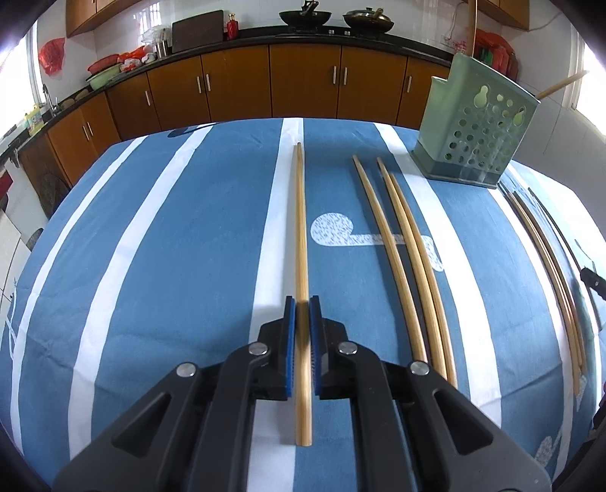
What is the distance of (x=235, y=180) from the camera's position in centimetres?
21.2

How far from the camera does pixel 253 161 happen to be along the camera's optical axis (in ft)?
0.761

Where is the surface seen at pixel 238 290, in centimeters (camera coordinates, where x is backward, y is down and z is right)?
(-14.1, 2.7, -4.0)

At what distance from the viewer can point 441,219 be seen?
0.609 feet

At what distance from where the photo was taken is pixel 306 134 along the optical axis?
27.4 cm

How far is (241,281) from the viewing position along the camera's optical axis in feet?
0.475

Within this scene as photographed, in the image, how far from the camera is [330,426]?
0.092 metres

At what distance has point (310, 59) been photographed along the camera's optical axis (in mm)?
953

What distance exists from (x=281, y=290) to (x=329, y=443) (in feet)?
0.313

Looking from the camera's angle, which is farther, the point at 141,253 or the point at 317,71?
the point at 317,71

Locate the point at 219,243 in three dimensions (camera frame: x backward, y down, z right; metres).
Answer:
(-0.164, -0.003, -0.061)

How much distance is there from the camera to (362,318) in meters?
0.130

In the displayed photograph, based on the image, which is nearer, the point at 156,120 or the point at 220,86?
the point at 220,86

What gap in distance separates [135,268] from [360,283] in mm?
167

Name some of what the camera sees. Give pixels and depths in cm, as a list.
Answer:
- tabletop (151, 265): 15.0 cm

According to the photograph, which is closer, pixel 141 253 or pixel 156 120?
pixel 141 253

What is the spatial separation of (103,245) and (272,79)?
1290 mm

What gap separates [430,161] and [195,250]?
24.9 centimetres
